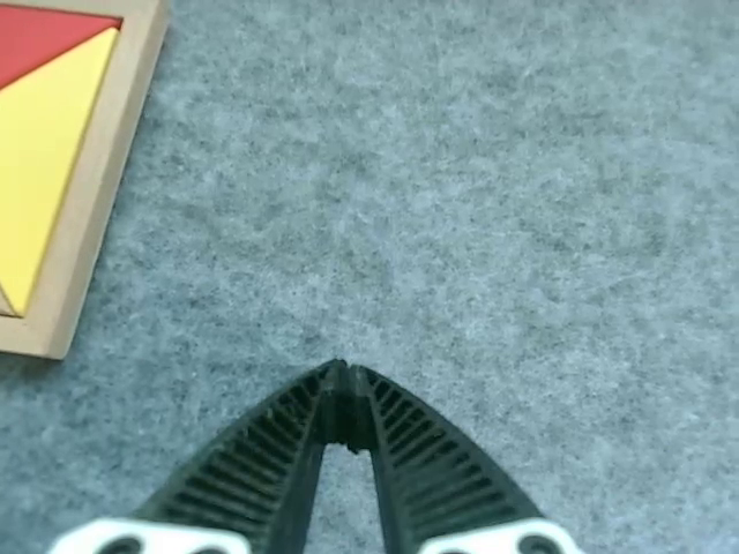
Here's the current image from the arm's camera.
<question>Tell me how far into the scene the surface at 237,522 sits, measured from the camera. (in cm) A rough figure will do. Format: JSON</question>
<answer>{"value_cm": 8}</answer>
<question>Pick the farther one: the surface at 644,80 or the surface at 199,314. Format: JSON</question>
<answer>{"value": "surface at 644,80"}</answer>
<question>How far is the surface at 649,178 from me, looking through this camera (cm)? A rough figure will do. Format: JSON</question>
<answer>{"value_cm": 17}</answer>
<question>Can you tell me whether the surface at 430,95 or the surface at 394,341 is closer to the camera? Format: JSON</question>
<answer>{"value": "surface at 394,341"}</answer>
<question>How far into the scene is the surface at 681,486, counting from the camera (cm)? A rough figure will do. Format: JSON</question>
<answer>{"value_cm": 14}</answer>
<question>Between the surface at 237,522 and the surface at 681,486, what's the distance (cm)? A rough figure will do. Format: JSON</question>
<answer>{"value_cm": 12}</answer>
